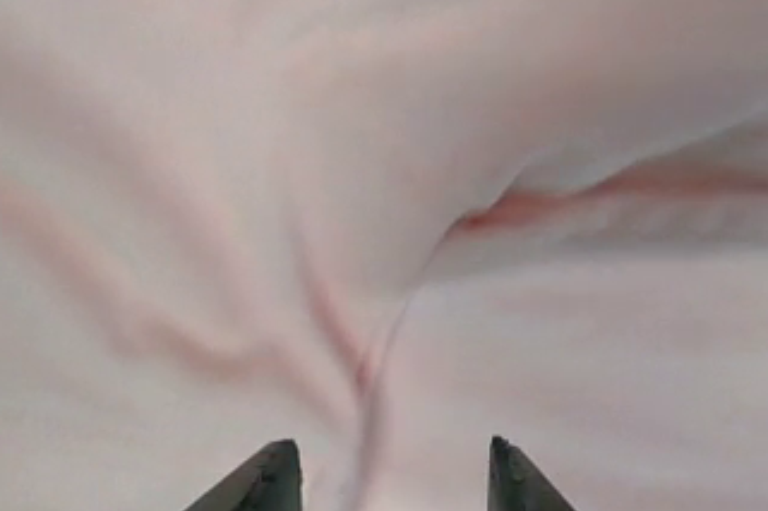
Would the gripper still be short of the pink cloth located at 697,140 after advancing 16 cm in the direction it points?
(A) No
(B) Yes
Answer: A
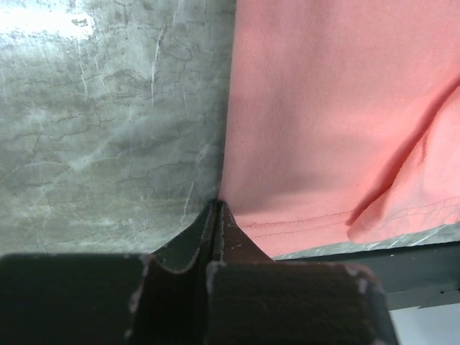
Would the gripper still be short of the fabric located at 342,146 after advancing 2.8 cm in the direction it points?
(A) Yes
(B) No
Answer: B
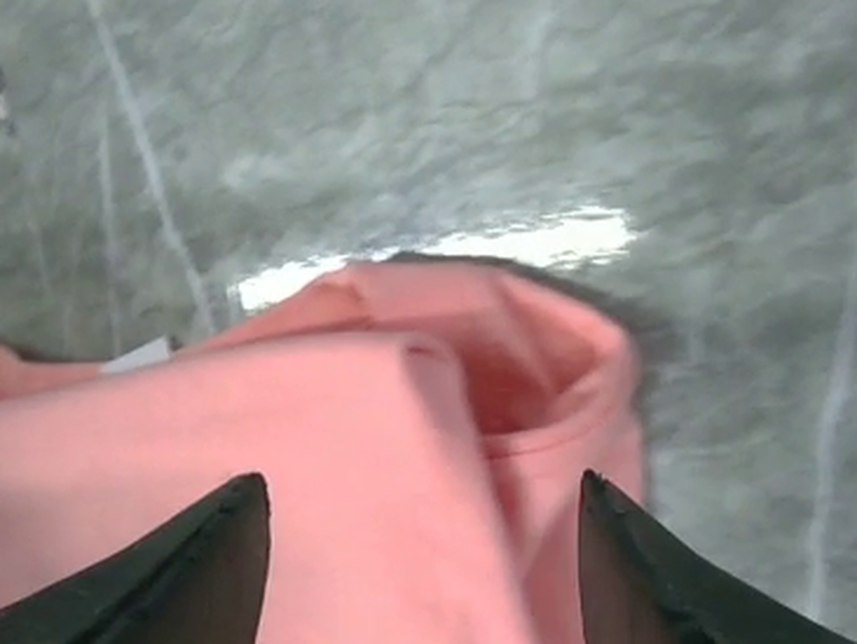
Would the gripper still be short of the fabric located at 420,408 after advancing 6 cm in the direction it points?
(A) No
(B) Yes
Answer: A
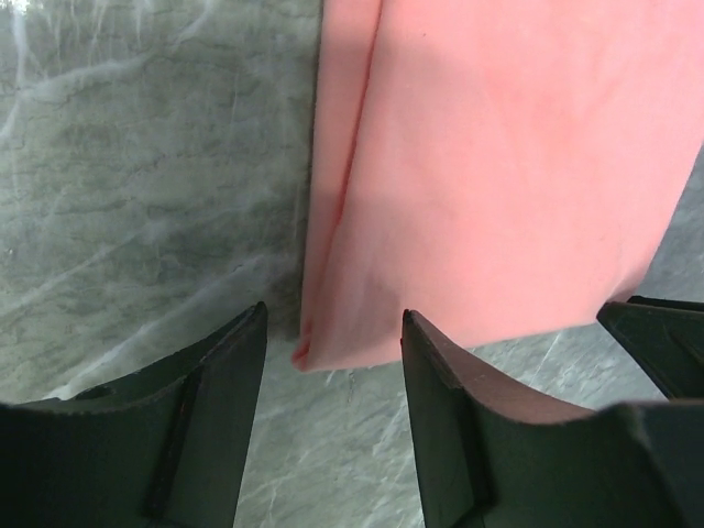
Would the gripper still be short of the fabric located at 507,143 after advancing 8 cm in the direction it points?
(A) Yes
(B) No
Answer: B
